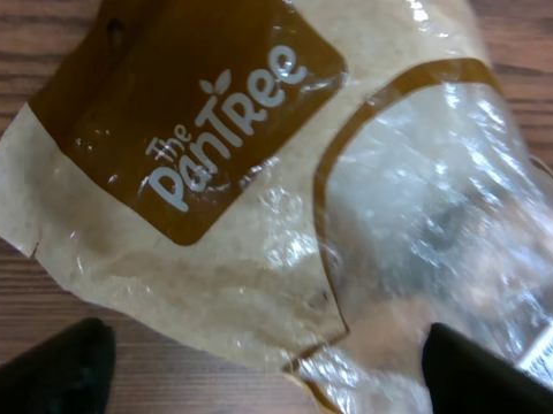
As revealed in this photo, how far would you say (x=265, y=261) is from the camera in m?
0.113

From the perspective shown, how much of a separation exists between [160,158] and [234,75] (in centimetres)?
3.3

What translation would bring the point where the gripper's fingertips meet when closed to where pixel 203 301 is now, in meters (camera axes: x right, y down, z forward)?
(-0.019, -0.005, 0.019)

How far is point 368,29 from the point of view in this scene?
3.97 inches

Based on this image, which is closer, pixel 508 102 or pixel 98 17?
pixel 98 17

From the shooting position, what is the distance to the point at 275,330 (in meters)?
0.114

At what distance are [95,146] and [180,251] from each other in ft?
0.135

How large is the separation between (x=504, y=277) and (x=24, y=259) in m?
0.160

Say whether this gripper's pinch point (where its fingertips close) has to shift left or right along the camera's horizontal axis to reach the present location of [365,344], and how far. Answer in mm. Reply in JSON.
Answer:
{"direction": "right", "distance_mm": 31}

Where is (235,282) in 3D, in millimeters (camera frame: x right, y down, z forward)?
(-12, 23, 113)

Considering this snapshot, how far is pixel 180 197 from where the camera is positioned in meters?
0.113

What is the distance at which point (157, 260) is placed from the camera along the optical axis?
0.116 metres

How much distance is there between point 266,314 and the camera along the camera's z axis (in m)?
0.114

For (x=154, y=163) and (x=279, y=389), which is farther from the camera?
(x=279, y=389)

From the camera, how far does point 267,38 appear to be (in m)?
0.098

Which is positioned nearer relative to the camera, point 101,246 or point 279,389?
point 101,246

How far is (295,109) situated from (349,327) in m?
0.067

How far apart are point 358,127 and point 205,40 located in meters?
0.049

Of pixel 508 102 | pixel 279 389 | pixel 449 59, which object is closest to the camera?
pixel 449 59

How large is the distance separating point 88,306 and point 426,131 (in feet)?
0.440

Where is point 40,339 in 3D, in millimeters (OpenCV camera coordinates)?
(-95, 53, 146)

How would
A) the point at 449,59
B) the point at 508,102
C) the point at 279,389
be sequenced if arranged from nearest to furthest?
the point at 449,59 → the point at 508,102 → the point at 279,389

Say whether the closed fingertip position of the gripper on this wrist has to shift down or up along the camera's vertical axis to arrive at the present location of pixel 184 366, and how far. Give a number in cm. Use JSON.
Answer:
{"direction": "down", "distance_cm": 3.4}

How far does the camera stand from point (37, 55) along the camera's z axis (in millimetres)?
107

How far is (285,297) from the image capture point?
0.374 ft

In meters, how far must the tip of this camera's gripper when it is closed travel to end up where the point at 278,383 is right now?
0.084

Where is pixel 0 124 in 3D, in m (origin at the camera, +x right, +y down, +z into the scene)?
(-0.086, -0.026, 0.113)
